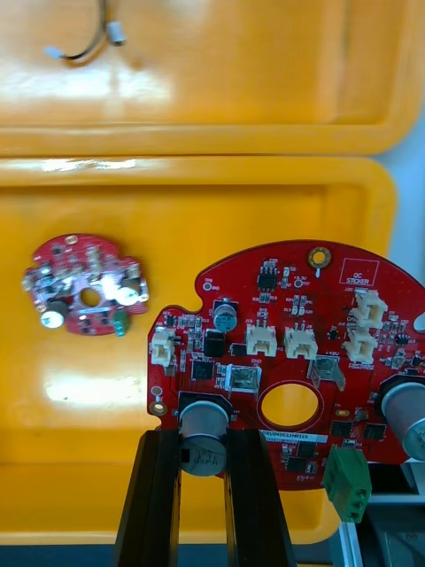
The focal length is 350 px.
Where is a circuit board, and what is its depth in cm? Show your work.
Location: (61, 278)
Endpoints: (24, 275), (147, 293)
Apparent size = √((147 - 24)² + (293 - 275)²) = 124 px
Real size ≈ 9.3 cm
Depth = focal length · real size / apparent size = 350 · 9.3 / 124 = 26.3 cm
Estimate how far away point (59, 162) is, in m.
0.187
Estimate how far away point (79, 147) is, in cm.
18.5
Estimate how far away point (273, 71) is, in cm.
23.0
